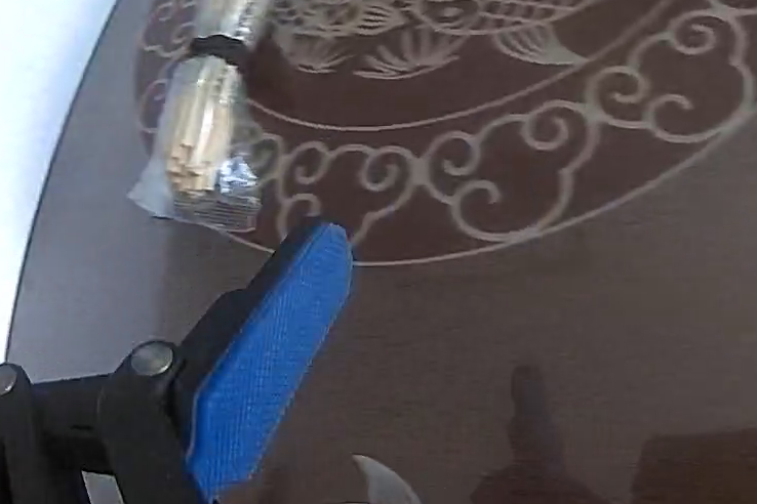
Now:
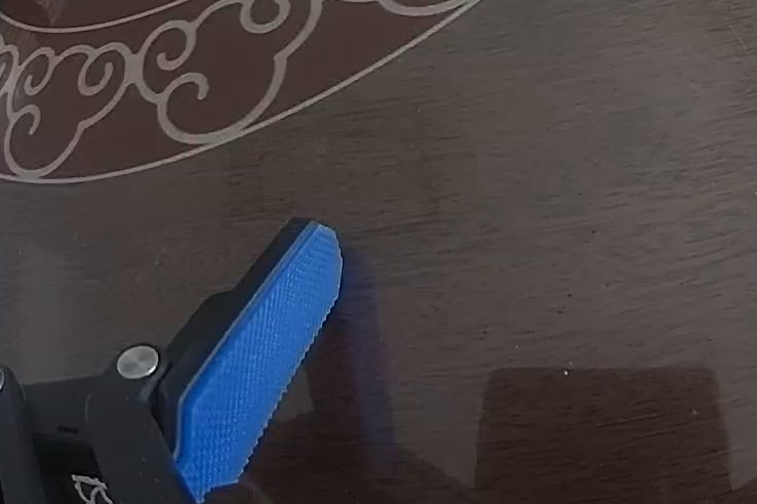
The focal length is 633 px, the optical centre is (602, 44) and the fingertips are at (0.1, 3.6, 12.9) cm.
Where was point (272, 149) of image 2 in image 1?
[565, 248]
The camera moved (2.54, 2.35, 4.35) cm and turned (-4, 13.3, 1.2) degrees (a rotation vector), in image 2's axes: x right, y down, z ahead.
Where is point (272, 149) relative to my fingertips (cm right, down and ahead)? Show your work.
In image 1: (565, 248)
Lens distortion: too large to triangulate
Depth ≈ 12.8 cm
Right of the camera ≈ -7.5 cm
Down from the camera ≈ 2.4 cm
Offset = (right, down, depth) - fingertips = (-7.5, 2.4, 12.8) - (0.1, 3.6, 12.9) = (-7.6, -1.2, -0.1) cm
If I closed now, would that point be between the fingertips? no
